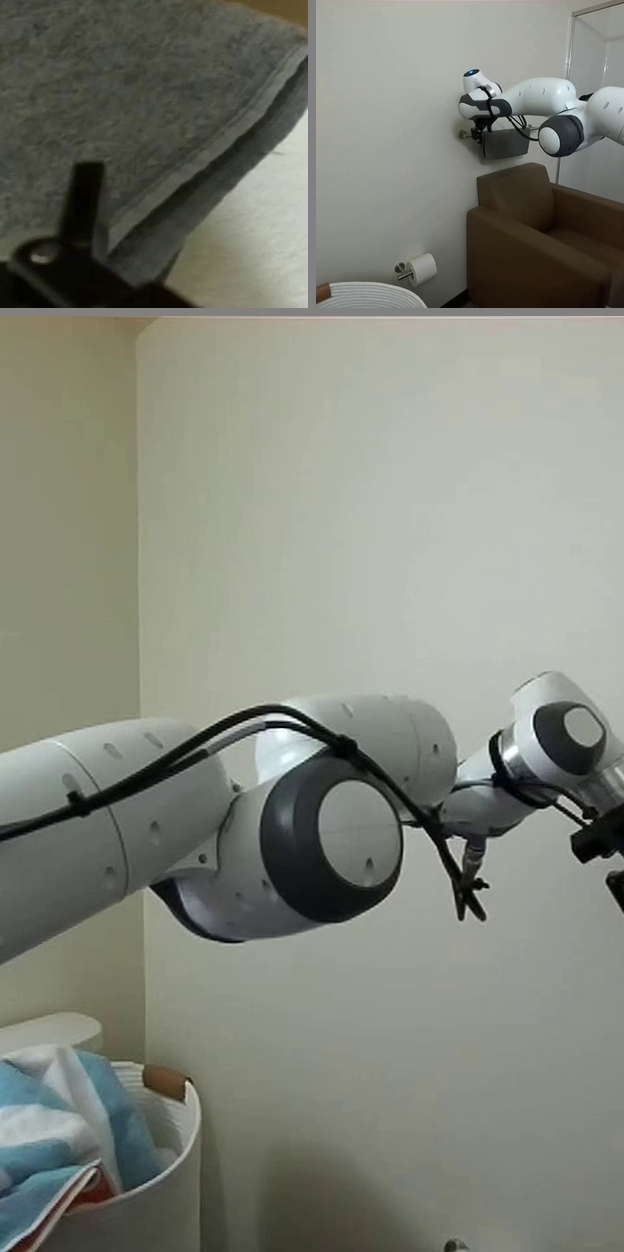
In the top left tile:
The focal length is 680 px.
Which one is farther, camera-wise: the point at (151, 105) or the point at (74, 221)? The point at (151, 105).
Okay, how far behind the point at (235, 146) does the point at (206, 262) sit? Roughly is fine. ~9 cm.
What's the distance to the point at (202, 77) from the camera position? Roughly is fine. ~26 cm.
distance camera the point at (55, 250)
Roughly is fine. ~12 cm.
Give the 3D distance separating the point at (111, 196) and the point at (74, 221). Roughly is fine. ~8 cm.
